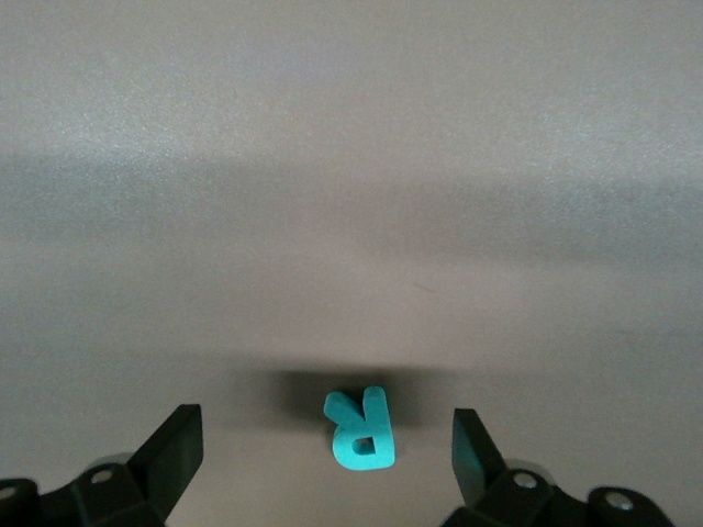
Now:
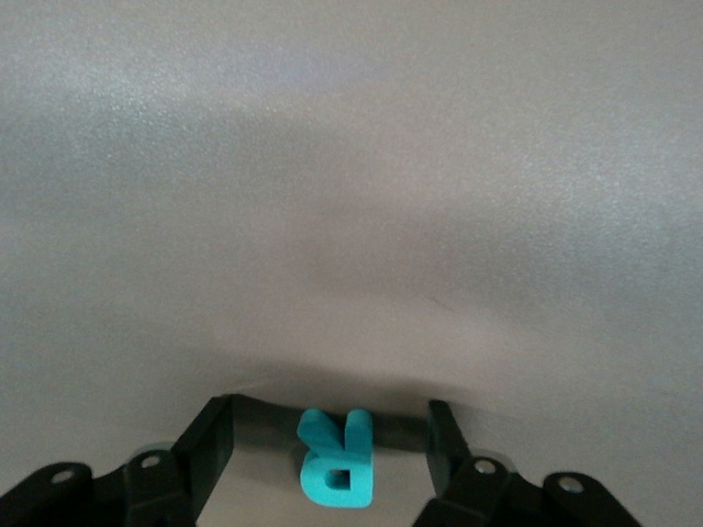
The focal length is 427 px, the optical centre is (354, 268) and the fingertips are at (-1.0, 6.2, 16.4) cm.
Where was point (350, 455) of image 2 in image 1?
[371, 425]
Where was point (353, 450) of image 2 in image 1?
[373, 421]
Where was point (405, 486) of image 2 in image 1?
[423, 447]
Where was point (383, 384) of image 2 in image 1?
[388, 362]
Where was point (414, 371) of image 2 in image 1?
[412, 347]
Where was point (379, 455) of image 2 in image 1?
[396, 422]
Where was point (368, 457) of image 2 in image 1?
[387, 425]
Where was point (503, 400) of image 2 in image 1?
[491, 359]
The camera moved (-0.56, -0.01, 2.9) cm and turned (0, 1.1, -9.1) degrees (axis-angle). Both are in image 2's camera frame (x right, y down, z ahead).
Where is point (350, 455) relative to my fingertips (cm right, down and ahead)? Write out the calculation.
Same point in image 1: (371, 425)
Lens distortion: small
Corrected for the turn = (371, 425) rotated by (0, -1.1, 9.1) degrees = (338, 425)
Parallax in y = 425 − 455 = -30 px
Pixels from centre = 425 − 268 = 157 px
Depth = (focal length × move down − pixels from centre × move ahead) ÷ parallax = (427 × (-0.01) − 157 × 2.9) ÷ (-30) = (-4.27 − 455.3) ÷ (-30) = -459.57 ÷ (-30) = 15.3 cm
Right of the camera = (x − centre x) × depth ÷ focal length = (350 − 354) × 15.3 ÷ 427 = -0.1 cm
Down from the camera = (y − centre y) × depth ÷ focal length = (455 − 268) × 15.3 ÷ 427 = 6.7 cm
Offset = (right, down, depth) − fingertips = (-0.1, 6.7, 15.3) − (-1.0, 6.2, 16.4) = (0.9, 0.5, -1.1) cm
Between the fingers? yes
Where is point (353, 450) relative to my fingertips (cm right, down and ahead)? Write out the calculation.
Same point in image 1: (373, 421)
Lens distortion: small
Corrected for the turn = (373, 421) rotated by (0, -1.1, 9.1) degrees = (340, 421)
Parallax in y = 421 − 450 = -29 px
Pixels from centre = 421 − 268 = 153 px
Depth = (focal length × move down − pixels from centre × move ahead) ÷ parallax = (427 × (-0.01) − 153 × 2.9) ÷ (-29) = (-4.27 − 443.7) ÷ (-29) = -447.97 ÷ (-29) = 15.4 cm
Right of the camera = (x − centre x) × depth ÷ focal length = (353 − 354) × 15.4 ÷ 427 = 0.0 cm
Down from the camera = (y − centre y) × depth ÷ focal length = (450 − 268) × 15.4 ÷ 427 = 6.6 cm
Offset = (right, down, depth) − fingertips = (0.0, 6.6, 15.4) − (-1.0, 6.2, 16.4) = (1.0, 0.4, -1.0) cm
Between the fingers? yes
